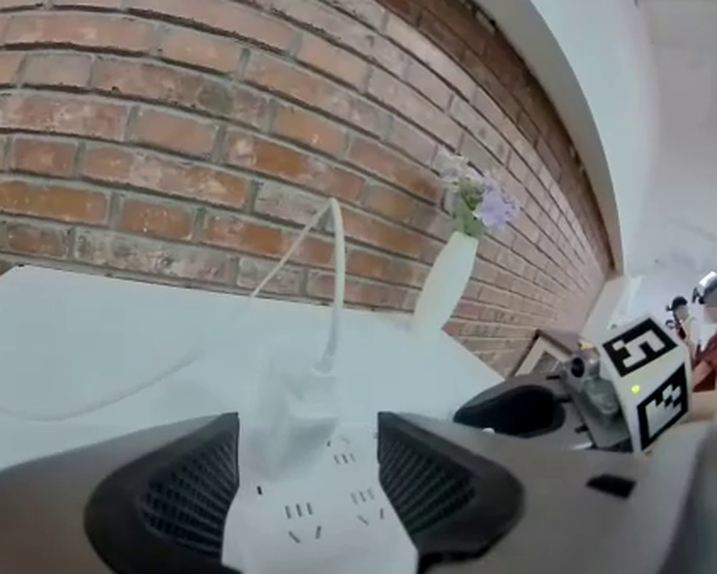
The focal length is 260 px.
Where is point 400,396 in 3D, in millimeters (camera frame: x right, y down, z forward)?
(55, 138, 313)

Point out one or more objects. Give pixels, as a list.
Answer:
- white charger (301, 391)

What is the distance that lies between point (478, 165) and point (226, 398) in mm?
649

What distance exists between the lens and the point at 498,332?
37.70 inches

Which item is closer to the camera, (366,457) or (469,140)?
(366,457)

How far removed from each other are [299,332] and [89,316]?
276mm

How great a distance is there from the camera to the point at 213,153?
287 mm

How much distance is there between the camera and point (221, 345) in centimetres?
26.5

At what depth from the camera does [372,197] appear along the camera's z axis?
0.440m

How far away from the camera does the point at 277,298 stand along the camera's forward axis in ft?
1.393

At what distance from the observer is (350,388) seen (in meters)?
0.293

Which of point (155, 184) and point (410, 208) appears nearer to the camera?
point (155, 184)

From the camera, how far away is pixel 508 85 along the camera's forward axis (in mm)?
504

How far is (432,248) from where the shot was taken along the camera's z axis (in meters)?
0.566

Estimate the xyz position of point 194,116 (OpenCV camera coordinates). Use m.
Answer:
(-0.205, -0.228, 0.255)

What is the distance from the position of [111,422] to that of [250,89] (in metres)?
0.409

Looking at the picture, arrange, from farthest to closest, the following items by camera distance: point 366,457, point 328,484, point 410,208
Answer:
point 410,208, point 366,457, point 328,484

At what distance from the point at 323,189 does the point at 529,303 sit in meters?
1.023
